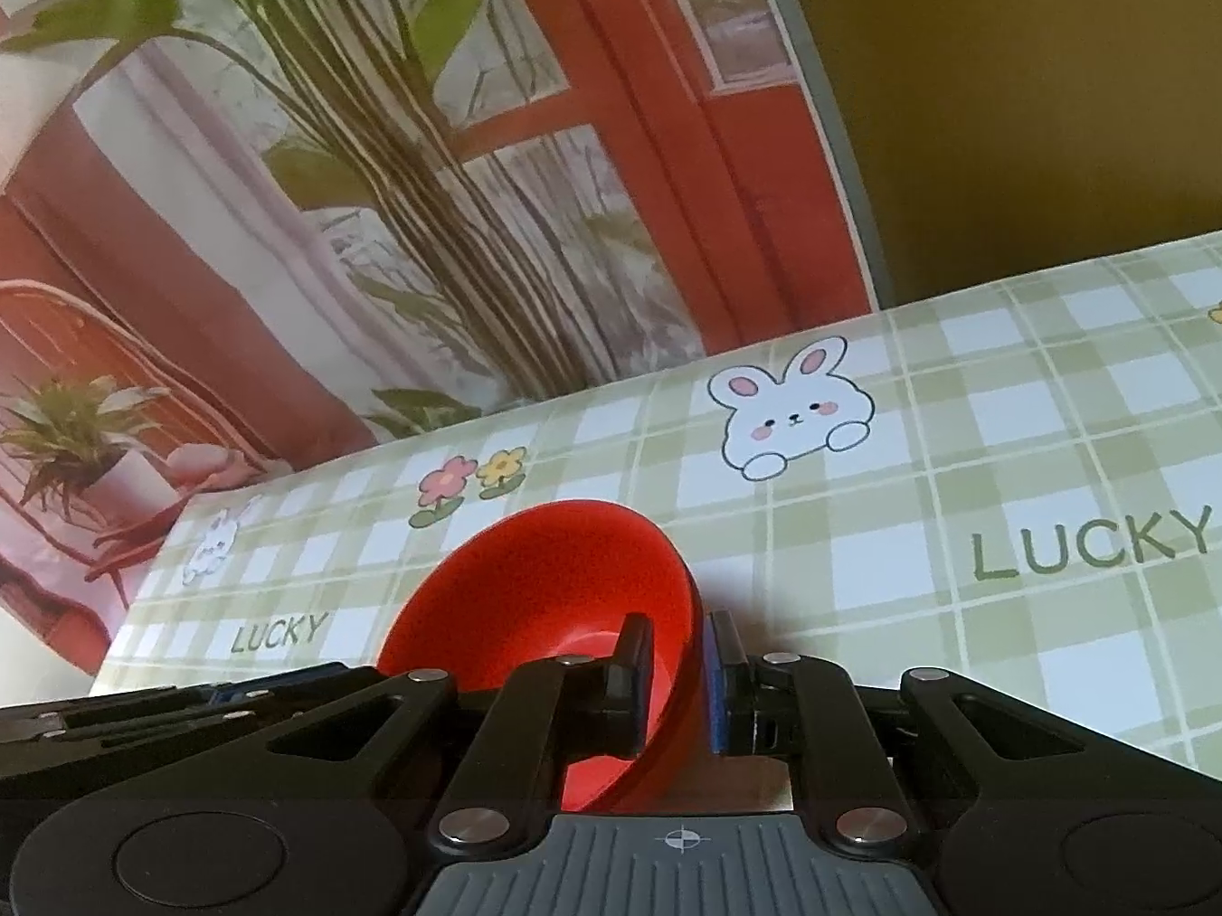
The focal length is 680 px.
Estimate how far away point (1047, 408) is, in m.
0.25
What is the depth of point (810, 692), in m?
0.09
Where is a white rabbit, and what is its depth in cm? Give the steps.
Pixel: (798, 414)
Edge pixels: (725, 430), (859, 389)
Size in the image = √((859 − 725)² + (430 − 389)²) = 140 px
Physical size ≈ 6.6 cm
Depth = focal length × physical size / size in the image = 680 × 6.6 / 140 = 32.1 cm
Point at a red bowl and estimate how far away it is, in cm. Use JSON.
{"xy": [547, 581], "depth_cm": 23.1}
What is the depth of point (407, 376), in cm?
46.5
